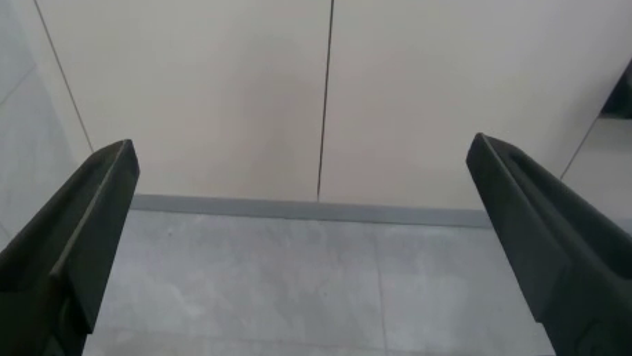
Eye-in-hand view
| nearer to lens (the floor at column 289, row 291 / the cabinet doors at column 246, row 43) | the cabinet doors |
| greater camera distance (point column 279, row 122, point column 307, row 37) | point column 279, row 122 |
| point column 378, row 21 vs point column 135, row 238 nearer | point column 378, row 21 |
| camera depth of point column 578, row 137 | 74.4 cm |
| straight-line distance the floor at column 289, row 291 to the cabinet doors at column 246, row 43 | 49.5 cm |
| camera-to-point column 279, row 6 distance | 58.5 cm |
